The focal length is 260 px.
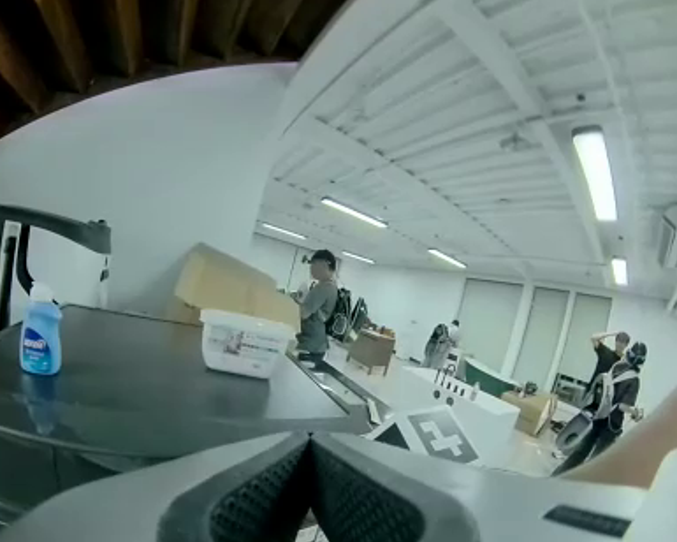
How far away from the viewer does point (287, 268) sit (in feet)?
19.12

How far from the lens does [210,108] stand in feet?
4.61

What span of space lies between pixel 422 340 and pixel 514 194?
3.44 metres

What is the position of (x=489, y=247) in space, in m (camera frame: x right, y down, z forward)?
(2.619, -0.451, 4.408)

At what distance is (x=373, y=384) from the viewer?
4199 mm

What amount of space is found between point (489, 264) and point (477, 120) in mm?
3822

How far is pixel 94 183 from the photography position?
106.6 cm

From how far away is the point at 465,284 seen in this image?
5.51 metres

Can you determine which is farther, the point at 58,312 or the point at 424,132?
the point at 424,132

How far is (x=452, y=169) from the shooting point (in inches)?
108.47

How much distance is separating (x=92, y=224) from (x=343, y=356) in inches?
197.97

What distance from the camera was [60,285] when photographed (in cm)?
68.6

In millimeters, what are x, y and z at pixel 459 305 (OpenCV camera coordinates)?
(2489, 656, 5250)

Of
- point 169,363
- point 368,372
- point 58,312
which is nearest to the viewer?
point 58,312

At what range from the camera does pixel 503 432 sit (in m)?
2.41

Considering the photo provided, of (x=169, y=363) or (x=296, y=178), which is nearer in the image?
(x=169, y=363)

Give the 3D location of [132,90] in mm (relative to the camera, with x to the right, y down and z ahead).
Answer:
(-1107, -1074, 1106)

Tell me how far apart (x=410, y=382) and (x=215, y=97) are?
361.9 cm

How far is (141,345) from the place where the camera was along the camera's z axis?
0.40m

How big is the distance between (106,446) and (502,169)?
10.324 feet

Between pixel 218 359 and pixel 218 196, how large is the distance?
1.42 meters

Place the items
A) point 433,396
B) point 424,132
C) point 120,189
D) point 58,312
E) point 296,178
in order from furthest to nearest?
point 296,178 > point 433,396 > point 424,132 > point 120,189 > point 58,312

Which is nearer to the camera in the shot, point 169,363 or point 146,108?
point 169,363
